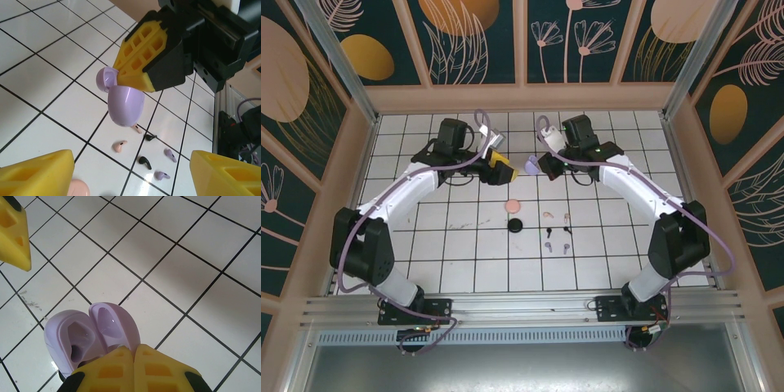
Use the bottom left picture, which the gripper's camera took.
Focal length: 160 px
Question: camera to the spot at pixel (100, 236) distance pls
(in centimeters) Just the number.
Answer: 35.8

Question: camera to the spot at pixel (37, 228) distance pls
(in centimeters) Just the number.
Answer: 40.6

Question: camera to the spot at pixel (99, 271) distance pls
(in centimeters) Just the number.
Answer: 33.1

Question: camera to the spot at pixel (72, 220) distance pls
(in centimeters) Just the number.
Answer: 39.2

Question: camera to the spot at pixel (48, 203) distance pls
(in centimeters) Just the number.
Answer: 42.8

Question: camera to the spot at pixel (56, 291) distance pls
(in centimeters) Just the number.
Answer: 33.6

